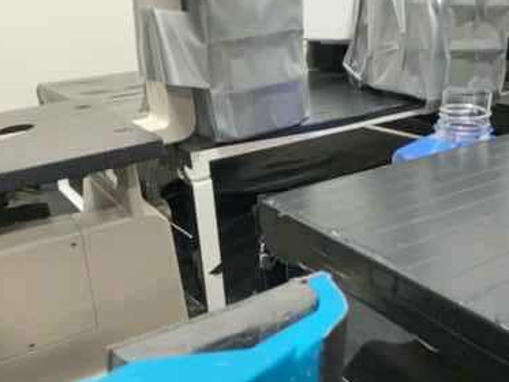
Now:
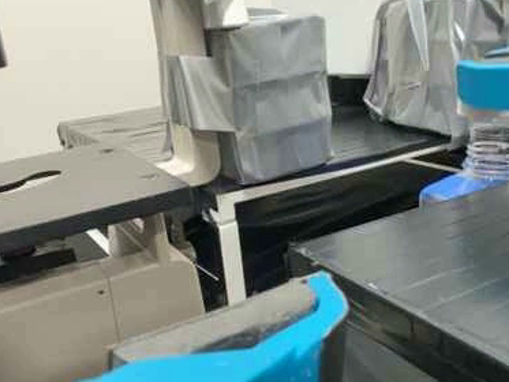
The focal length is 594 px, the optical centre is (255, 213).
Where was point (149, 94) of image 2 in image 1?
[130, 59]
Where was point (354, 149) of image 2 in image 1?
[331, 111]
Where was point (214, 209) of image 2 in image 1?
[189, 166]
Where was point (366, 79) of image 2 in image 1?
[346, 45]
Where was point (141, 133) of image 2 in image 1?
[119, 95]
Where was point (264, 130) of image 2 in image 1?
[239, 88]
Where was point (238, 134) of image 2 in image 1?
[213, 91]
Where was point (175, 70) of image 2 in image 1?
[150, 25]
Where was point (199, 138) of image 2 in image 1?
[174, 94]
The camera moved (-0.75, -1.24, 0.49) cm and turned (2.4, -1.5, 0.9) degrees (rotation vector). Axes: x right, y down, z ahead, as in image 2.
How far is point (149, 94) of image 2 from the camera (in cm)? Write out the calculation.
In image 1: (130, 59)
Lens distortion: small
Corrected for the turn = (130, 59) rotated by (-2.4, 1.5, -0.9) degrees = (145, 88)
Disparity in y = 88 - 94 = -6 px, too small to triangulate
Estimated depth ≈ 105.1 cm
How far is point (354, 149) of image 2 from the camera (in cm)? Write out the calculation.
In image 1: (331, 111)
Lens distortion: small
Corrected for the turn = (331, 111) rotated by (-2.4, 1.5, -0.9) degrees = (345, 135)
Disparity in y = 135 - 149 = -14 px
Pixels from centre = 135 - 213 = -78 px
Depth = (focal length * move down - pixels from centre * move ahead) / disparity = (594 * (-1.24) - (-78) * 0.49) / (-14) = (-736.56 - (-38.22)) / (-14) = -698.34 / (-14) = 49.9 cm
